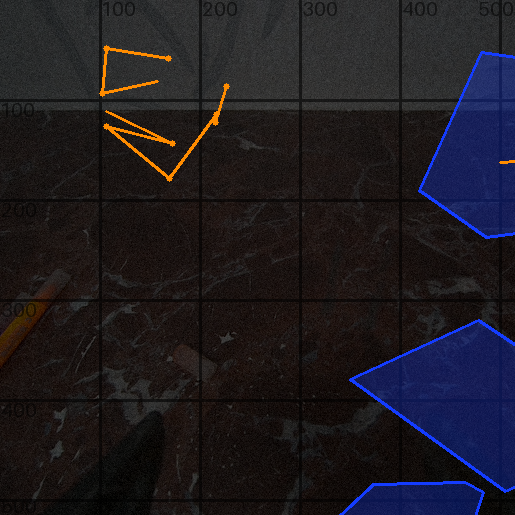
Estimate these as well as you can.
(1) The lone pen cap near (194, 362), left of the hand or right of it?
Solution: left
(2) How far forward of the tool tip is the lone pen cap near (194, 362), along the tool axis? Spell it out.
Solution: one hundred nineteen millimetres
